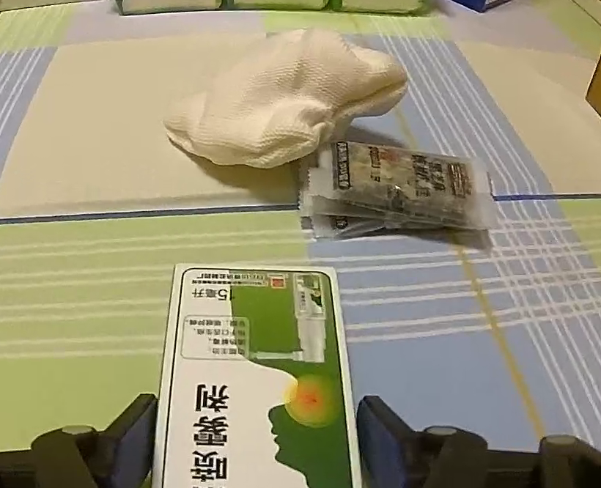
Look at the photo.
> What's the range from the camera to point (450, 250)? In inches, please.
9.5 in
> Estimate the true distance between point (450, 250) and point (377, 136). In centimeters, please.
8.3 cm
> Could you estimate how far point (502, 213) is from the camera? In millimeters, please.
261 mm
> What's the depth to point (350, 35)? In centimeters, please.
37.4 cm
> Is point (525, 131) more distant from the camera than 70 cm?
no
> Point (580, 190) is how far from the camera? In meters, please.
0.283 m
